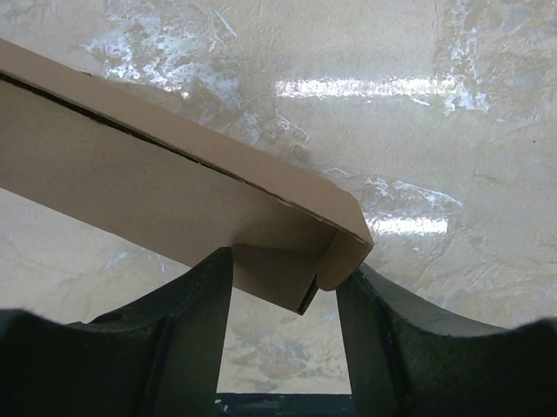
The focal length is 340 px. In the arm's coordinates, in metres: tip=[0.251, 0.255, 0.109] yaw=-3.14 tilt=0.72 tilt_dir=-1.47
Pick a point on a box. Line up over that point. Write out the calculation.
Box: pixel (103, 156)
Going straight down, the gripper lands at: (282, 254)
Error right in the picture ≈ -0.073 m
Error up in the picture ≈ 0.042 m
Picture right, in the arm's axes = (cos(yaw), sin(yaw)) = (cos(-3.14), sin(-3.14)) = (-1.000, -0.002)
Picture up, in the arm's axes = (-sin(yaw), cos(yaw)) = (0.002, -1.000)
Move = error right · picture right + error up · picture up = -0.073 · (-1.000, -0.002) + 0.042 · (0.002, -1.000) = (0.073, -0.042) m
Goal = tip + move = (0.251, 0.255) + (0.073, -0.042) = (0.324, 0.213) m
Distance to move = √(0.073² + (-0.042)²) = 0.084 m
Lined up to begin with (within 0.02 m)? 0.084 ≥ 0.02, so no
